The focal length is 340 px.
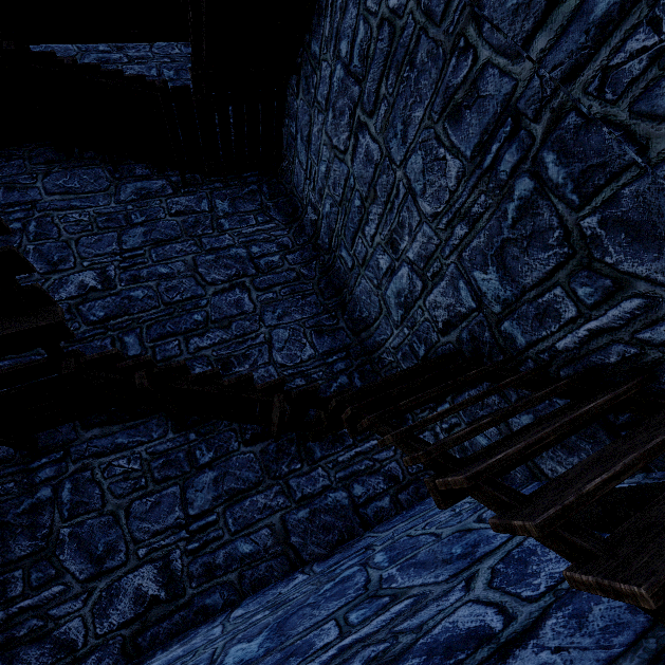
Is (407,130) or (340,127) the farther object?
(340,127)

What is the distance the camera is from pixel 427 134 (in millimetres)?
3618

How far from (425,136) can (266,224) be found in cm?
464

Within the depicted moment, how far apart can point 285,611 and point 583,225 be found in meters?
4.30

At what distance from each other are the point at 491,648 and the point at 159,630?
4.63m

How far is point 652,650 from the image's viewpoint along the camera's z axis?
1179 millimetres

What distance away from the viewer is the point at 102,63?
908 centimetres

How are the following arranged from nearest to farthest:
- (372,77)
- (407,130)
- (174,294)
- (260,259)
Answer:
(407,130), (372,77), (174,294), (260,259)

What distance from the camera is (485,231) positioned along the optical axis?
331cm

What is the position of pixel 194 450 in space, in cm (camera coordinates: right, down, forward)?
(-216, 185, 526)

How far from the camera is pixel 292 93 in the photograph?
20.8ft

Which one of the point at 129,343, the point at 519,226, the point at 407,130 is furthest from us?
the point at 129,343

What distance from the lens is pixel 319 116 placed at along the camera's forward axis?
5.63m

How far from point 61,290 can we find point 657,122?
25.9 feet

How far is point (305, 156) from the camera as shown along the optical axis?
6654mm

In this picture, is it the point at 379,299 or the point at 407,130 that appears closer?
the point at 407,130

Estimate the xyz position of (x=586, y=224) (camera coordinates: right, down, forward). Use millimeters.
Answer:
(1855, -787, 2491)

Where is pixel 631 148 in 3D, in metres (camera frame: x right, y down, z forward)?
(1.87, -1.15, 2.13)

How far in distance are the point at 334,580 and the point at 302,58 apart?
741 centimetres

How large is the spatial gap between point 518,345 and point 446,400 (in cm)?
163

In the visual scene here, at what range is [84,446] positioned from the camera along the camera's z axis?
16.5 feet

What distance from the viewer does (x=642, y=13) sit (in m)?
1.92

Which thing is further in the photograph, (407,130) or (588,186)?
(407,130)
